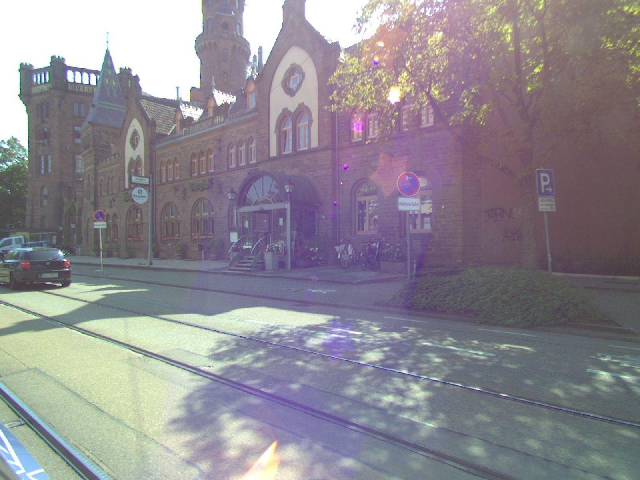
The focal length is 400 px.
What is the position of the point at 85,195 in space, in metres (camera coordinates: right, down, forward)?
(-22.39, -4.14, 38.01)

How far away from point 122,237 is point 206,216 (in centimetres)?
1074

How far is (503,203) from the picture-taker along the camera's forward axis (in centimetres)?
1535

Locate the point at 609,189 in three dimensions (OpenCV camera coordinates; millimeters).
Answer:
(13052, -2202, 17962)

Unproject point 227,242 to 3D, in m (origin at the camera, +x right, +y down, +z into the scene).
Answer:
(-5.56, 0.12, 23.86)

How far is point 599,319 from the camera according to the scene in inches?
278

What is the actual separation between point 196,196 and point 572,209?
68.2ft

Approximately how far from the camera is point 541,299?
7.51 meters

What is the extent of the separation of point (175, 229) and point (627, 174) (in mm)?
26196

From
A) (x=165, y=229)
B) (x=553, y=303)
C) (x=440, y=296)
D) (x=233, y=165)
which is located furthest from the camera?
(x=165, y=229)

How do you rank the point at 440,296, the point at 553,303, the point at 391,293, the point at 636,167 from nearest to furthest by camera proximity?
the point at 553,303 → the point at 440,296 → the point at 391,293 → the point at 636,167

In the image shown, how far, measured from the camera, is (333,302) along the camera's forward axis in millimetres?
10423

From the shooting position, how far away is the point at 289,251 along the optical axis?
20026 millimetres

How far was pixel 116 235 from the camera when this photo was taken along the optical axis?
34.6 meters

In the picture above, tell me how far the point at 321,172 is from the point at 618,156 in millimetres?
13550

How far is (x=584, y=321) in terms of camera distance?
694 cm

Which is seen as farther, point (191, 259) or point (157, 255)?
point (157, 255)

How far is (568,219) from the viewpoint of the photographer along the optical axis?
16.9 metres

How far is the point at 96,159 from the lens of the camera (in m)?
36.3

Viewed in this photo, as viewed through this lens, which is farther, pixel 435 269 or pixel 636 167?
pixel 636 167

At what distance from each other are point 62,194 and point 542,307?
5099 centimetres

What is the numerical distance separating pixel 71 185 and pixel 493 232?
50534mm

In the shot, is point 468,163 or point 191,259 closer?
point 468,163
